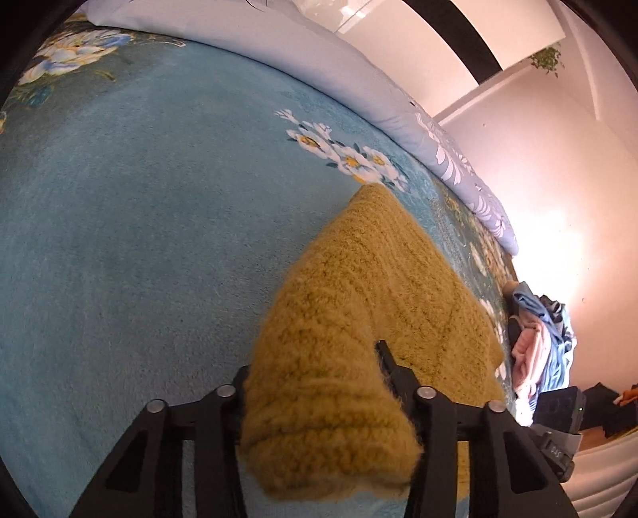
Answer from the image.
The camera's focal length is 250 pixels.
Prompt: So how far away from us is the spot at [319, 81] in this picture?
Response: About 31.3 cm.

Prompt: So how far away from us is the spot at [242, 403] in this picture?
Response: About 7.8 cm.

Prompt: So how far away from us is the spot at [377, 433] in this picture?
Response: About 6.0 cm.

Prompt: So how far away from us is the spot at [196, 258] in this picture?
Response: About 12.3 cm.

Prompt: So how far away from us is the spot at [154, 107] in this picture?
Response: About 13.2 cm.

